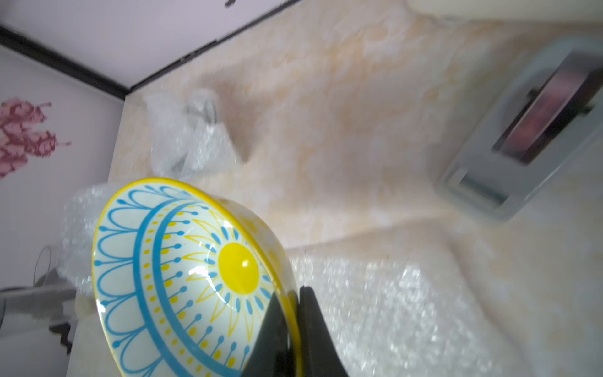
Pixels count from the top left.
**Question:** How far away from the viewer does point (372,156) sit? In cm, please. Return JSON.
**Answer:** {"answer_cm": 23}

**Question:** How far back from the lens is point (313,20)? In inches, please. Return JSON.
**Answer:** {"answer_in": 12}

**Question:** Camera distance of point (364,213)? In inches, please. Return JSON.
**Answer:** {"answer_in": 9}

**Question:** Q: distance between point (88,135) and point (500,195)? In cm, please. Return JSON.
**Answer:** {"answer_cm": 85}

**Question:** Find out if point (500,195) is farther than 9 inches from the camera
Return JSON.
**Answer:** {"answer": false}

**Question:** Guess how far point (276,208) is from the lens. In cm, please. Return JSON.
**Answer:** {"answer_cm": 28}

